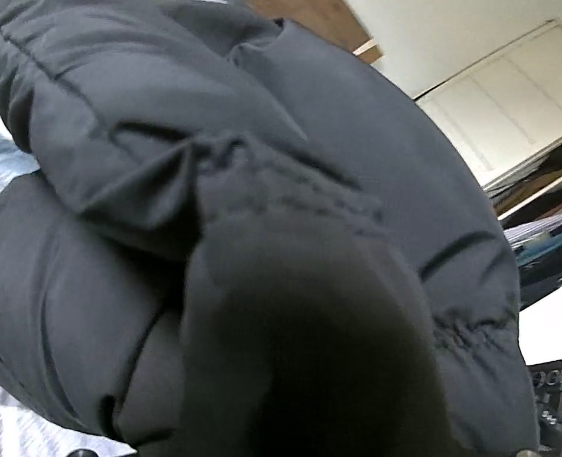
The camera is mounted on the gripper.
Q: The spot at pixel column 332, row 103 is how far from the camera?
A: Depth: 12.2 centimetres.
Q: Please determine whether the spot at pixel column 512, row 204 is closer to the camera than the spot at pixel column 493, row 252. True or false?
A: False
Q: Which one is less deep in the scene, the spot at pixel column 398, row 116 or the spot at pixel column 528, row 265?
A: the spot at pixel column 398, row 116
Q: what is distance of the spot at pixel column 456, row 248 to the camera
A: Around 10.4 centimetres.
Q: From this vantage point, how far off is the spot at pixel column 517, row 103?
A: I'd estimate 170.0 centimetres.
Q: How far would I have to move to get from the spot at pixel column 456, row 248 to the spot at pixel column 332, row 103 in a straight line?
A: That's roughly 6.4 centimetres.
